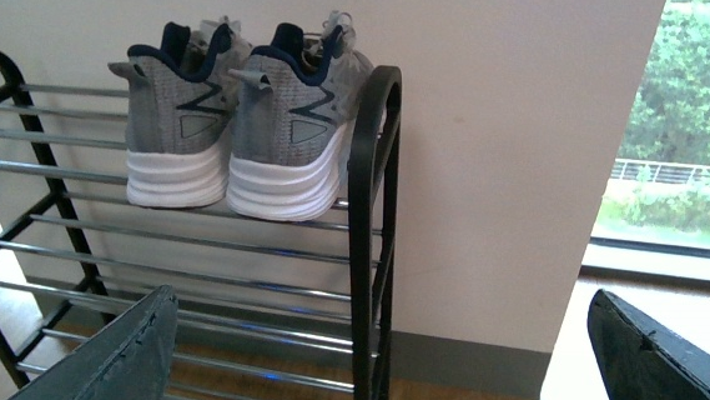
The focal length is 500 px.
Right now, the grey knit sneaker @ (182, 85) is 303 mm from the gripper tips.
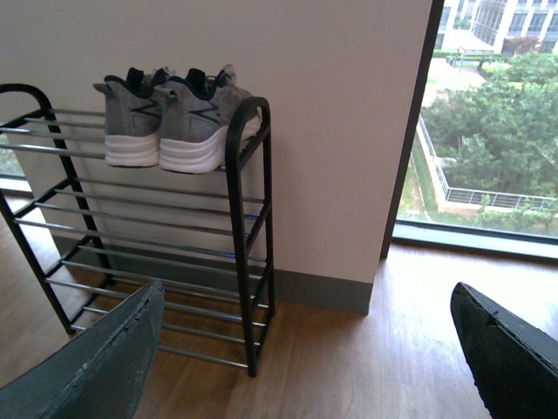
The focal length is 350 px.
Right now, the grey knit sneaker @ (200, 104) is 399 mm from the gripper tips.
